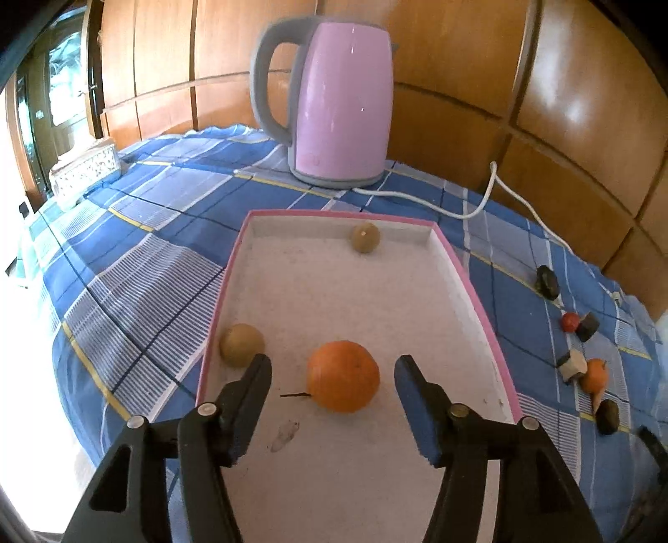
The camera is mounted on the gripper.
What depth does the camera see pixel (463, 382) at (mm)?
162
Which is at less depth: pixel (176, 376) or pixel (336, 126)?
pixel (176, 376)
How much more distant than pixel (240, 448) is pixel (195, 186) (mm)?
260
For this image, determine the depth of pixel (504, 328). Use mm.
208
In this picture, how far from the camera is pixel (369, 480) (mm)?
118
